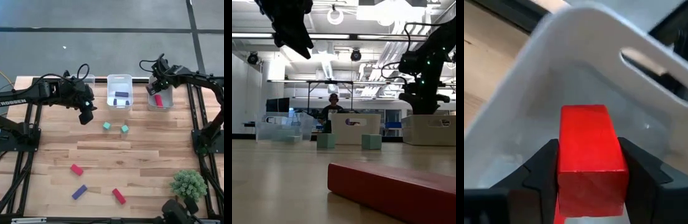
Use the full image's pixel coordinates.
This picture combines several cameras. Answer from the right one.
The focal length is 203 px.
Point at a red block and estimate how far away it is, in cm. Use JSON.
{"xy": [590, 158], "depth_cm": 8.6}
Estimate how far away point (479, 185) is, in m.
0.17
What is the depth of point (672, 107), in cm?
14.4
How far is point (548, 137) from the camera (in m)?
0.17
